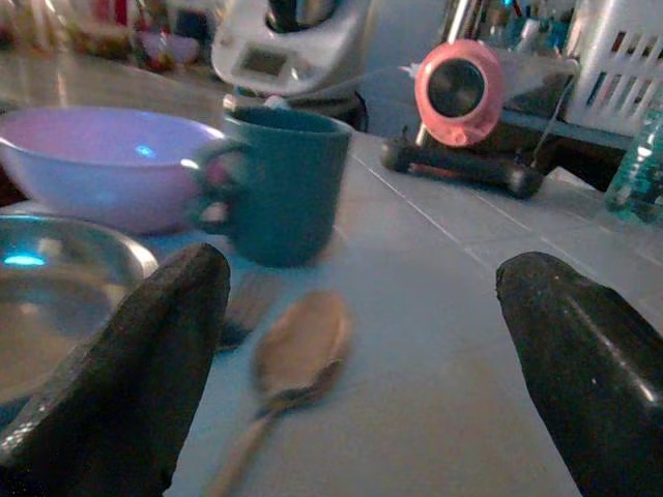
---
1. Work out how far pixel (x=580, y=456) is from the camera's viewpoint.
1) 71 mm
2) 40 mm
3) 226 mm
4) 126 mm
1)
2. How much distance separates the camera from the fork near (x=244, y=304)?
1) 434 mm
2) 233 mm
2)
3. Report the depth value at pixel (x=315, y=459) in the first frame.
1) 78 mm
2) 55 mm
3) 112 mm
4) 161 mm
4)
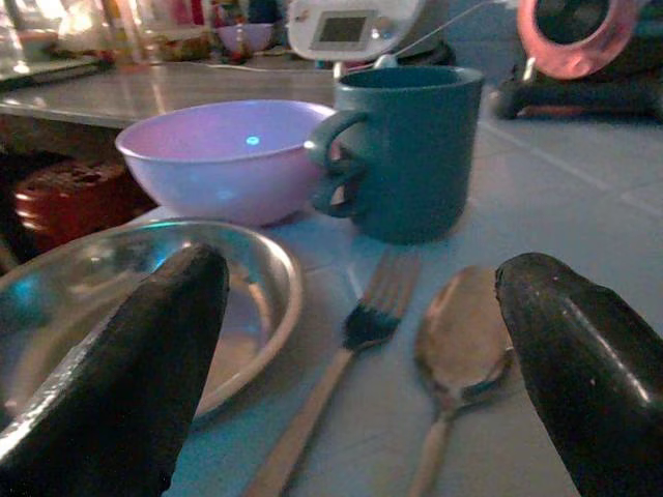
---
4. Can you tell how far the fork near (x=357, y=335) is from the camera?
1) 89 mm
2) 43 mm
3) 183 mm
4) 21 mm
3)
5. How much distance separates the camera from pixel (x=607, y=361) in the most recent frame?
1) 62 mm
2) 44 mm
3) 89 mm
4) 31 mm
1)
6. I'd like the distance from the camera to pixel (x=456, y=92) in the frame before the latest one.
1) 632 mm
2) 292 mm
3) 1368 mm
1)
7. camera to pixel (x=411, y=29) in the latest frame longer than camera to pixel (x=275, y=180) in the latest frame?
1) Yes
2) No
1)
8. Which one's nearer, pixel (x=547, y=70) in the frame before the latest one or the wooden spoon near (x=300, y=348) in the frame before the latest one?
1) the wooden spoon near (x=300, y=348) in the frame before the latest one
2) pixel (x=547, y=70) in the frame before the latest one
1)
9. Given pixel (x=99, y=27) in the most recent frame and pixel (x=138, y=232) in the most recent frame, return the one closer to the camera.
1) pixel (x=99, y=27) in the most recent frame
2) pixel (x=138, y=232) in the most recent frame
2)
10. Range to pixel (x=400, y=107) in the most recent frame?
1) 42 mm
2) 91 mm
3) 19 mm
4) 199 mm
4)
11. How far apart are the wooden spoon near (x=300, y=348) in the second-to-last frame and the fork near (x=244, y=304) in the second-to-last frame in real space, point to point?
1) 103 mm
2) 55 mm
2)
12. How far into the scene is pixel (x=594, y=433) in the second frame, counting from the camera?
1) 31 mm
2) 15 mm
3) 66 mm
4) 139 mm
3)
